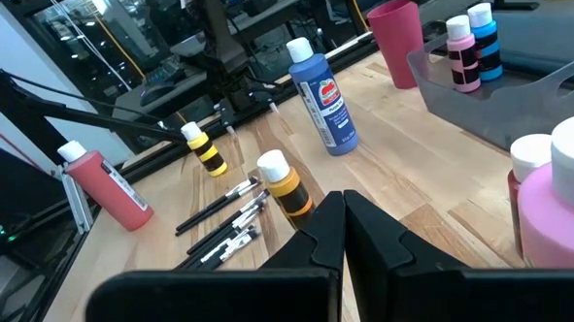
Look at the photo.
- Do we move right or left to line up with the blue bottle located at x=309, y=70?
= left
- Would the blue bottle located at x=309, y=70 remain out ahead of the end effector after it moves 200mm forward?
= yes
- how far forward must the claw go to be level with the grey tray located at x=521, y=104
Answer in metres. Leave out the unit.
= 0.19
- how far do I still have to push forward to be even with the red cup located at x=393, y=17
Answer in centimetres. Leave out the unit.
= 41
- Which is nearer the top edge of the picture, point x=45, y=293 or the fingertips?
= the fingertips
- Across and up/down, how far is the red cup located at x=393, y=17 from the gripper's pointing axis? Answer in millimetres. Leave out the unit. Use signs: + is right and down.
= [100, -74]
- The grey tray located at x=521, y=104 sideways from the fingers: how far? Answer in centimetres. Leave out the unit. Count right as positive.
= 18
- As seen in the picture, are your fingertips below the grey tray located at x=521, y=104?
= yes
